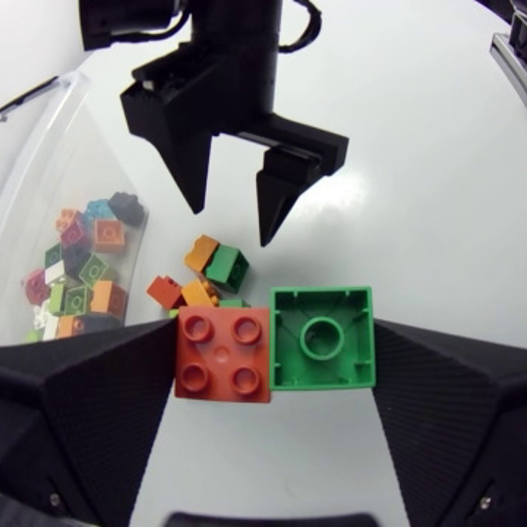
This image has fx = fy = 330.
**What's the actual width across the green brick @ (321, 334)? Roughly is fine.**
About 3 centimeters, judging by the image.

